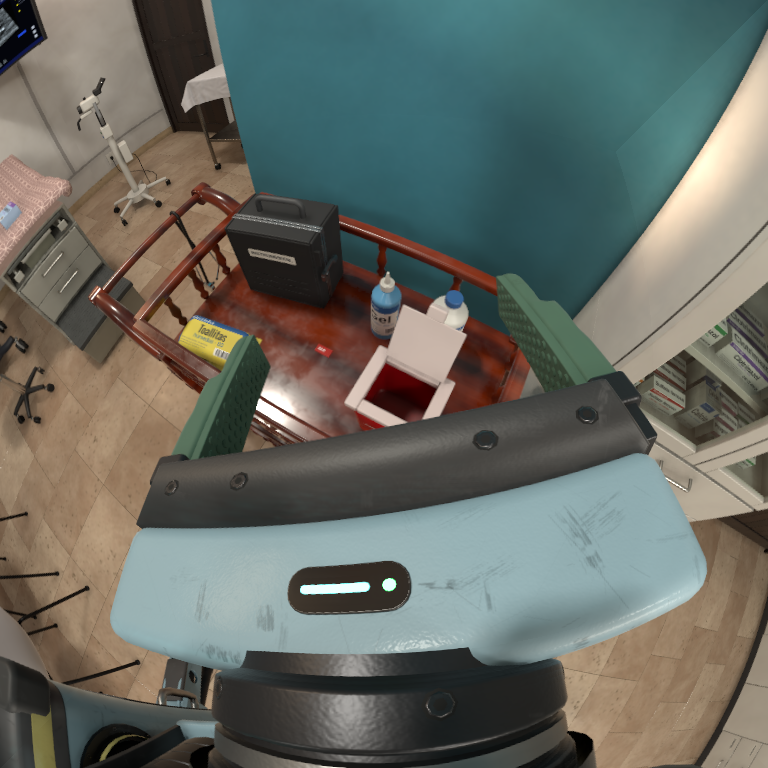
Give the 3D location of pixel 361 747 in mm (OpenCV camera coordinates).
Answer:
(-2, 38, 21)

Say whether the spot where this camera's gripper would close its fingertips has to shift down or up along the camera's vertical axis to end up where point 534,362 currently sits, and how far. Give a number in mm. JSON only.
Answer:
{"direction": "down", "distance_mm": 20}

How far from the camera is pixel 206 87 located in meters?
1.38

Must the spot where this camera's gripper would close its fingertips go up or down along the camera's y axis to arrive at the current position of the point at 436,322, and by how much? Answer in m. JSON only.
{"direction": "up", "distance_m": 0.061}

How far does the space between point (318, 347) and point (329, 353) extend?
2.8cm

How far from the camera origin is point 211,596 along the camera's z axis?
4.6cm

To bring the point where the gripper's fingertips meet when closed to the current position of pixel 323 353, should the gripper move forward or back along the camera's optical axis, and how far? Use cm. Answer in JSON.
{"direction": "forward", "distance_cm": 55.7}

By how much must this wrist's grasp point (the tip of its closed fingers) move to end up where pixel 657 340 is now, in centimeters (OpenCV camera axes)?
(38.6, -3.3, 22.1)

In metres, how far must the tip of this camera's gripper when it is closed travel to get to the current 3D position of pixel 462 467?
0.10

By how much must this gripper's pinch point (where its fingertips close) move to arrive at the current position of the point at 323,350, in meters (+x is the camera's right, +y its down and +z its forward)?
(-0.123, -0.043, 0.560)

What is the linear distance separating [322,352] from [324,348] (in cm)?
1.0

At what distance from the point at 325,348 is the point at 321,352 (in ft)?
0.04

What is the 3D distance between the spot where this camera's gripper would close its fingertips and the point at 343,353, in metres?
0.57

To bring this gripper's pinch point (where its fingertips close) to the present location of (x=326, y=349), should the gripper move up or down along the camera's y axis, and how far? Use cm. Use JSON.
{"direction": "up", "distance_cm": 4.5}

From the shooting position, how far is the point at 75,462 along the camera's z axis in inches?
47.58

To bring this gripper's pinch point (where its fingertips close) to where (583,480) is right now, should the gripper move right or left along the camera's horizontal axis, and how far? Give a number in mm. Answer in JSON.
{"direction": "right", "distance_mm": 36}

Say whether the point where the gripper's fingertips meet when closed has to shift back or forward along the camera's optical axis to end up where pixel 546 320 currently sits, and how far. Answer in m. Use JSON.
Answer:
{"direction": "back", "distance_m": 0.047}

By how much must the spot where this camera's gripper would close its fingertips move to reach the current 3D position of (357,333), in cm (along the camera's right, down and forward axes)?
(-5.3, -8.1, 58.3)

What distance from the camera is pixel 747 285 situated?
0.717 ft

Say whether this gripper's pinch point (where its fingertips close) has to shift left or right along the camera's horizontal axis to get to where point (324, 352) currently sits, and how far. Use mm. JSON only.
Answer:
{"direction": "left", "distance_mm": 120}
